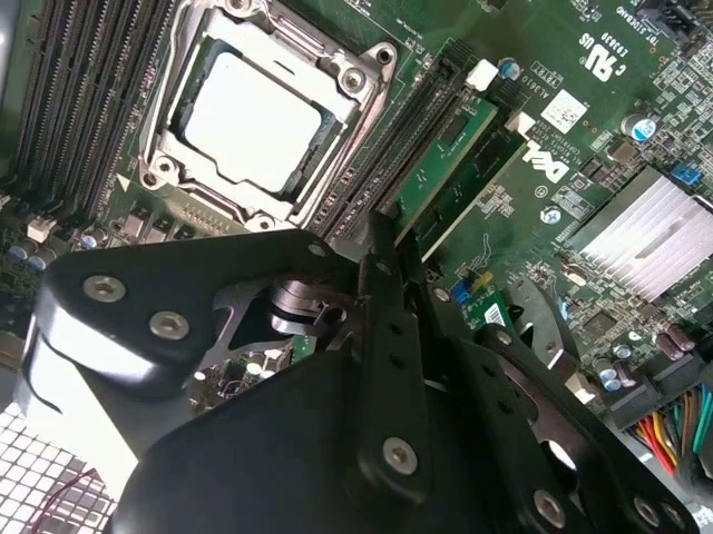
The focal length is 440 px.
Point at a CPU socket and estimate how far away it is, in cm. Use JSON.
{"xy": [265, 106], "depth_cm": 16.3}
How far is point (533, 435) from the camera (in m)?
0.081
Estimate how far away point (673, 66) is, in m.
0.154
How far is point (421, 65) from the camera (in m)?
0.160
